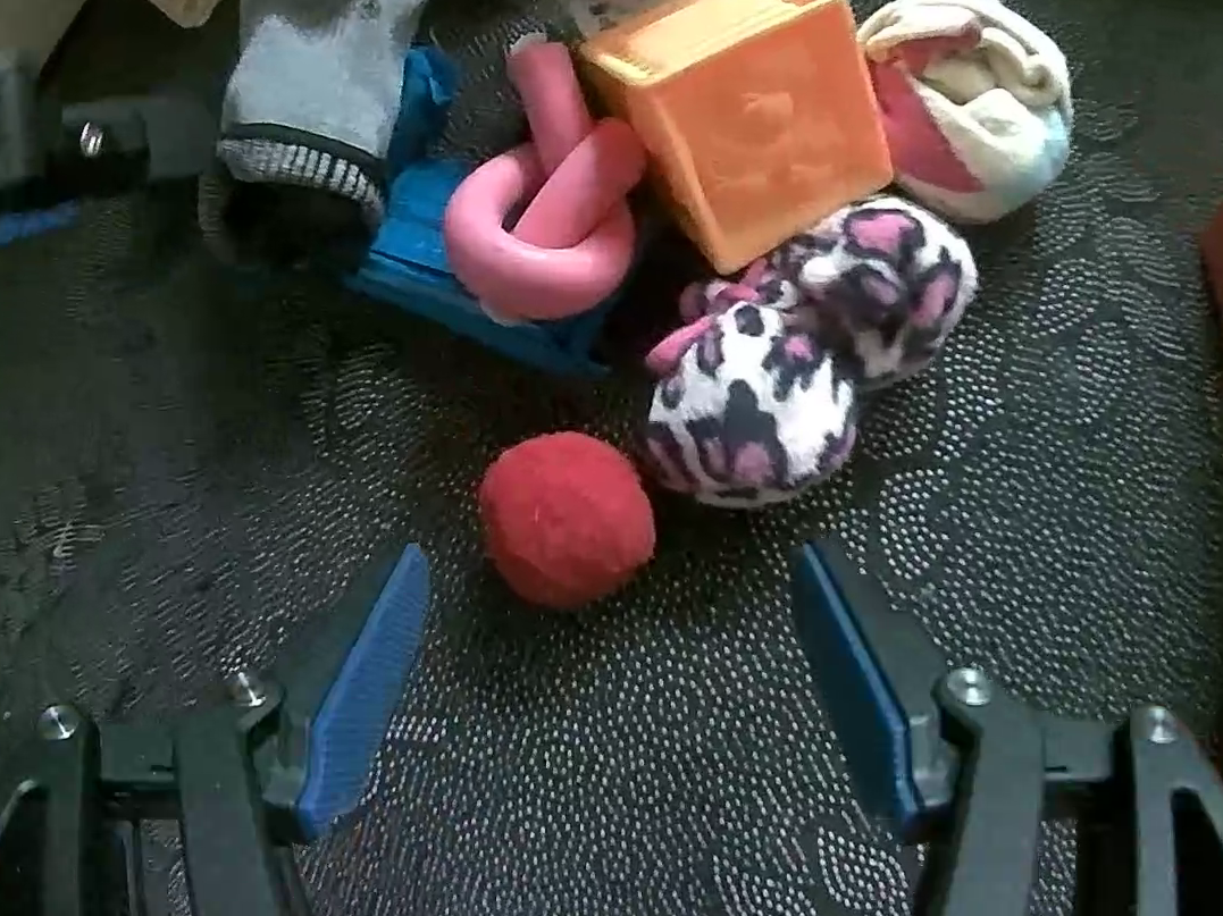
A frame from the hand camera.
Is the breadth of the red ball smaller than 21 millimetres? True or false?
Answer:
False.
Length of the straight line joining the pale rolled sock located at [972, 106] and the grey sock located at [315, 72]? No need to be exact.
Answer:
About 170 millimetres.
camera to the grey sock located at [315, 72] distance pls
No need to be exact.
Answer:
About 160 millimetres.
